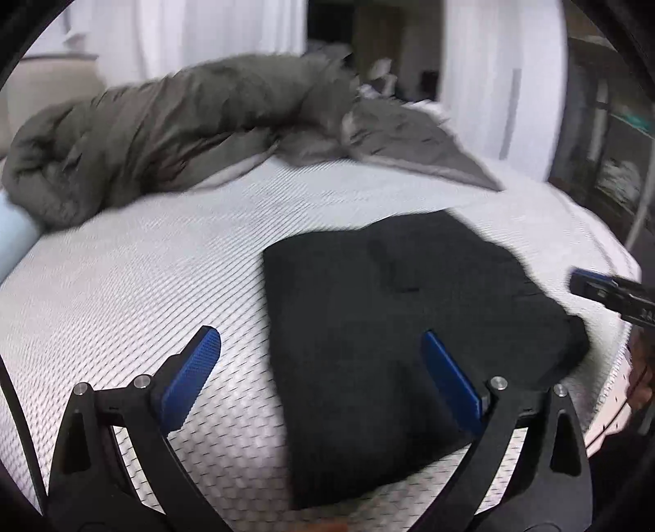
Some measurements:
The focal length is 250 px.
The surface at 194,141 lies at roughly 524 mm from the camera.
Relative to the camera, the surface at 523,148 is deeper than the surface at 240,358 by 1213 mm.
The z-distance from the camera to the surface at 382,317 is 187 mm.
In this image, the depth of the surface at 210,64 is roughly 557 mm.
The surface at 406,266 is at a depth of 234 mm.
